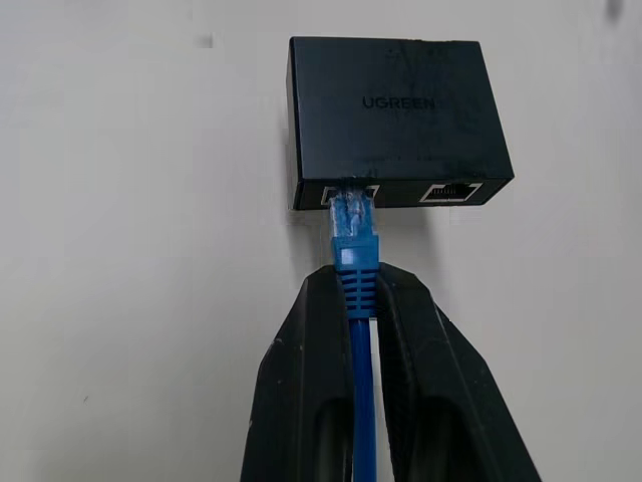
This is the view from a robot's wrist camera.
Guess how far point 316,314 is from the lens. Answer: 7.3 centimeters.
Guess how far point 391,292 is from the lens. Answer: 7.8 centimeters.
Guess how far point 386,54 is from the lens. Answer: 10.9 centimeters.
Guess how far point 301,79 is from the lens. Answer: 10.4 centimeters.
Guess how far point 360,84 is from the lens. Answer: 10.5 centimeters.
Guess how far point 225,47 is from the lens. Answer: 15.0 centimeters.
